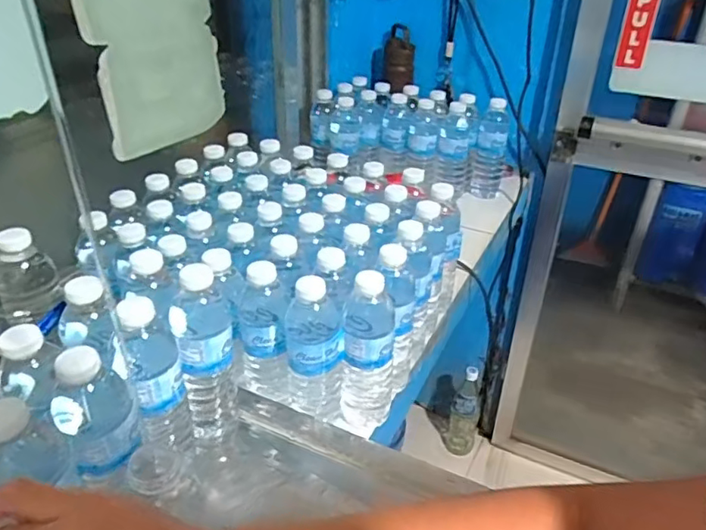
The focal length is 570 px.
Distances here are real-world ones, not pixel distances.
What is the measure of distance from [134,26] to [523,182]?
878mm

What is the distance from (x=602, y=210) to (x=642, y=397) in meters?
0.707

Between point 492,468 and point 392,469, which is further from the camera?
point 492,468

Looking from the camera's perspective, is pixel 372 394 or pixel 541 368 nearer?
pixel 372 394

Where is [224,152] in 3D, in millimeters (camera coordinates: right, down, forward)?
(-205, -179, 910)

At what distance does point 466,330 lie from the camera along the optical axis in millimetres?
1566

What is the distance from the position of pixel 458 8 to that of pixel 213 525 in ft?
3.461

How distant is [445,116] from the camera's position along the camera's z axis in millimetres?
1128

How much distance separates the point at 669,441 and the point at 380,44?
1.550 m

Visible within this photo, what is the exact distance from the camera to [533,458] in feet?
5.406

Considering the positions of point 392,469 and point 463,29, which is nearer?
point 392,469

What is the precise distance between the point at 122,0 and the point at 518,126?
81.3 centimetres

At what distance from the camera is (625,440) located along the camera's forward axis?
6.044 ft

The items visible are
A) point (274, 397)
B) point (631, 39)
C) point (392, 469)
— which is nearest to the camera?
point (392, 469)

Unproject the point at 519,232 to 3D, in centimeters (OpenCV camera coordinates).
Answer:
(39.3, -7.6, 135.2)

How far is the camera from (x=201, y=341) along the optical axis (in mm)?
556

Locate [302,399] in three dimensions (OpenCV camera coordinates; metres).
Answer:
(-0.061, 0.162, 0.689)

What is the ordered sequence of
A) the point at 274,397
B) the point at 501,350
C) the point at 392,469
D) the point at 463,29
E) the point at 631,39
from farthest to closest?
the point at 501,350 > the point at 463,29 > the point at 631,39 > the point at 274,397 > the point at 392,469

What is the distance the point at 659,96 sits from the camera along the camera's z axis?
3.607ft

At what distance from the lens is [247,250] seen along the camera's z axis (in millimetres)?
709

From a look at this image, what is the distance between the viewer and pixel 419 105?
1141 millimetres

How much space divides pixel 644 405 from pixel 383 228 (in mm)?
1633

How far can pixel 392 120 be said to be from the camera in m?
1.158
